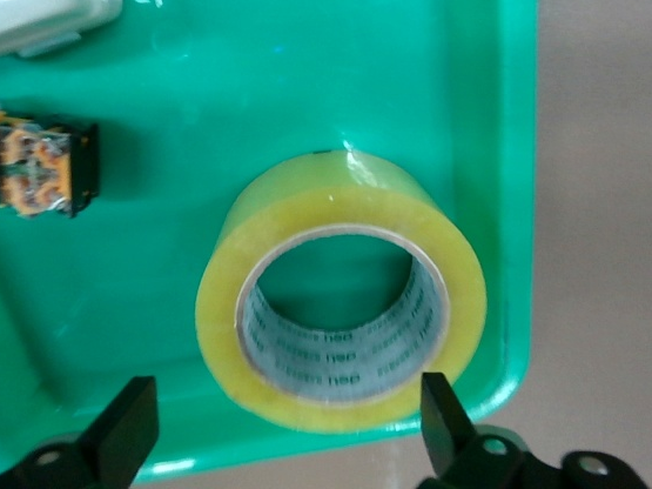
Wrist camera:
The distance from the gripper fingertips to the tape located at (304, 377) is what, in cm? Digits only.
3.9

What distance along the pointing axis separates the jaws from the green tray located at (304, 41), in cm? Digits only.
2.4

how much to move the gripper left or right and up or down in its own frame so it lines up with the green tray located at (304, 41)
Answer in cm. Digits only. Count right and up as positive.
[0.5, 12.7]

